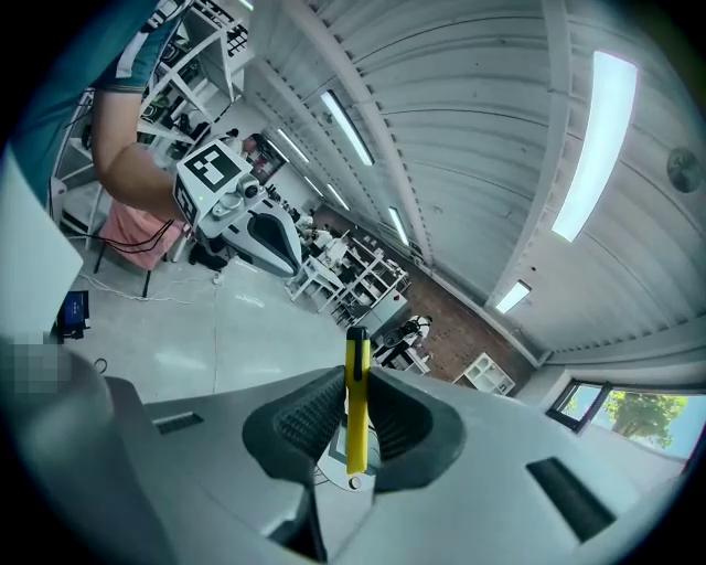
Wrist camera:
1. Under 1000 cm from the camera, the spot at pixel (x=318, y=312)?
Yep
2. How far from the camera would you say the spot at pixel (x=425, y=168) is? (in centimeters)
Somewhere near 227.7 cm.
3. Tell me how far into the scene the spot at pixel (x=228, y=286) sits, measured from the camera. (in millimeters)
It's about 2184 mm away.
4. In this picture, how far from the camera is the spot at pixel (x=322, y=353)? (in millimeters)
2798 mm from the camera.
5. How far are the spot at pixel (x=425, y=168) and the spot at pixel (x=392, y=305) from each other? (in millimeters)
Approximately 3599 mm.
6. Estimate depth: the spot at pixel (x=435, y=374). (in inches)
Approximately 162.3 in.
